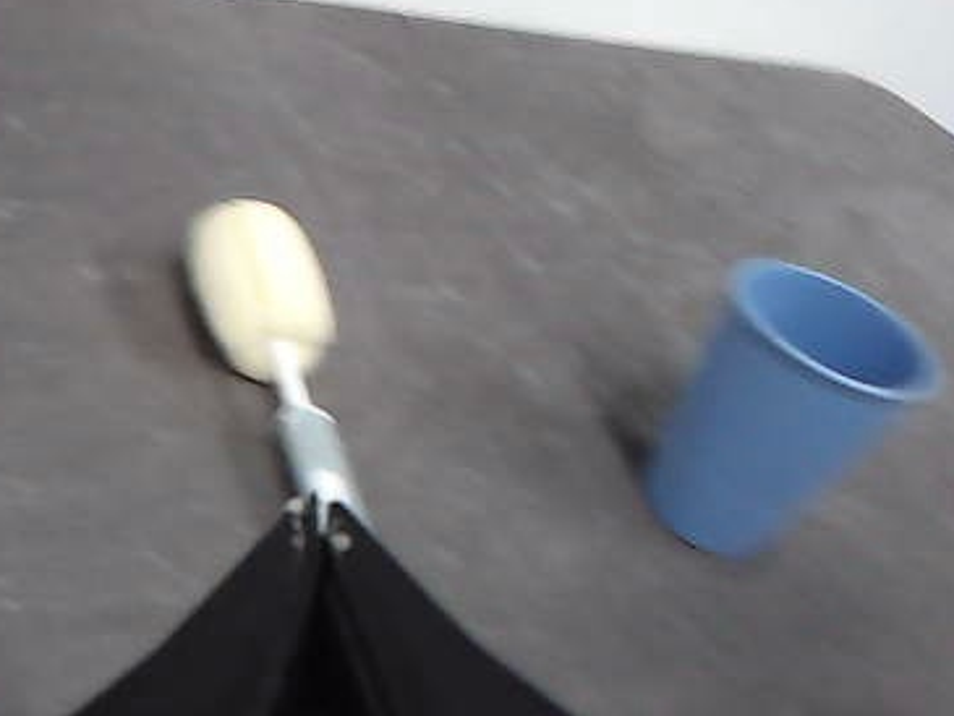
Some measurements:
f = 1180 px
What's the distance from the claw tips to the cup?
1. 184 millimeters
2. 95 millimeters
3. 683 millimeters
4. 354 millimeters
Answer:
4
